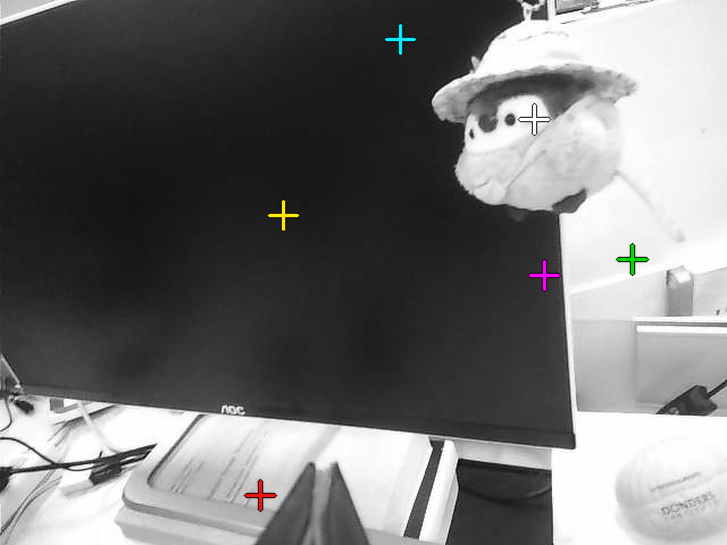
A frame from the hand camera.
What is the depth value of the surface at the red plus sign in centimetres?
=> 45.7 centimeters
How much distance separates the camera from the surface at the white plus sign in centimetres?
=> 18.0 centimeters
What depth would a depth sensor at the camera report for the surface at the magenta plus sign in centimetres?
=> 27.4 centimeters
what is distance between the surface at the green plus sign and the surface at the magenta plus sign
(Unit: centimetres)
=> 28.7 centimeters
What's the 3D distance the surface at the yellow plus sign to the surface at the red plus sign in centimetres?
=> 27.8 centimeters
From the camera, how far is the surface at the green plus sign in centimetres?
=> 50.9 centimeters
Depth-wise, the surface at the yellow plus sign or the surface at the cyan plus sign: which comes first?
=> the surface at the cyan plus sign
